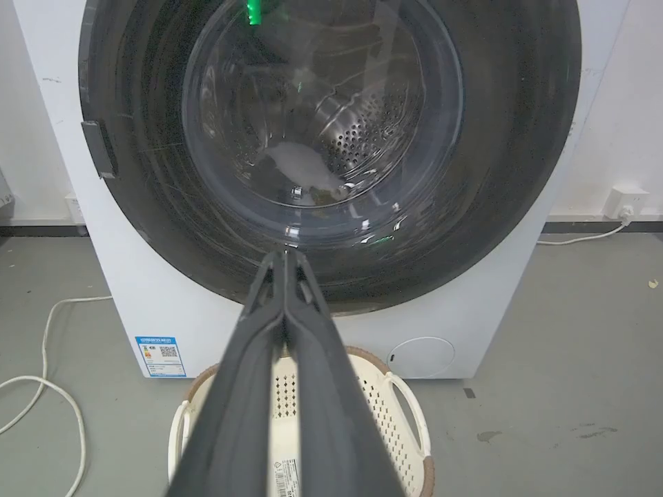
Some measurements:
real distance the surface at x=426, y=459 to the surface at x=389, y=128 = 38.9 cm
the surface at x=326, y=43 depth value = 34.9 cm
the surface at x=289, y=52 depth from viewpoint = 35.0 cm
